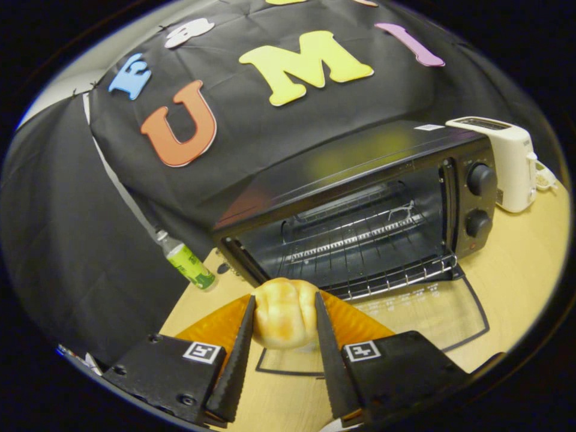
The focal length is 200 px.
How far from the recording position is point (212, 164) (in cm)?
55.2

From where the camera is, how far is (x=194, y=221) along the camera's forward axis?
65.8 centimetres

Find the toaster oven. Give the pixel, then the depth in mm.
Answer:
(364, 204), 388 mm

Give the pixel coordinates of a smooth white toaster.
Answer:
(502,162)

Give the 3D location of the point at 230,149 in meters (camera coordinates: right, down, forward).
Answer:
(-0.168, -0.224, 0.529)

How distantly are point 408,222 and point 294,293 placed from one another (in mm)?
243

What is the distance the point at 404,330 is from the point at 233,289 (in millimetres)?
351

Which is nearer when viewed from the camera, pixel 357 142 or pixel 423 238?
pixel 423 238

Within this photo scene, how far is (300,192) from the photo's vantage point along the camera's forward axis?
178mm

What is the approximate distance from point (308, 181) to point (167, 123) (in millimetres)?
624

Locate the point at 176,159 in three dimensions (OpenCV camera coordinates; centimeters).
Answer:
(-37.1, -21.9, 55.5)

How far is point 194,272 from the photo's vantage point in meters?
0.398

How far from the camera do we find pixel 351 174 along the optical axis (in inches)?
6.33

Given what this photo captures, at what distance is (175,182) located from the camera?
0.589 meters

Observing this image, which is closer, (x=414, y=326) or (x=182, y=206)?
(x=414, y=326)

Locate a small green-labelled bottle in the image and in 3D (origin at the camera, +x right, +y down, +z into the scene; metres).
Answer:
(189, 263), at (-0.222, 0.119, 0.390)

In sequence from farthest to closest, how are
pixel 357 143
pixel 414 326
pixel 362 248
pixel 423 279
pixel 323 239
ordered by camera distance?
1. pixel 323 239
2. pixel 362 248
3. pixel 357 143
4. pixel 423 279
5. pixel 414 326

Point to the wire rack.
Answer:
[375,257]

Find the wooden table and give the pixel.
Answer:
(520, 281)

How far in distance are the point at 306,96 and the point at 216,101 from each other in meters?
0.268

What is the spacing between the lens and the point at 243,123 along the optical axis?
49.6 centimetres

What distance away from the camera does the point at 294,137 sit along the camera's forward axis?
0.496m
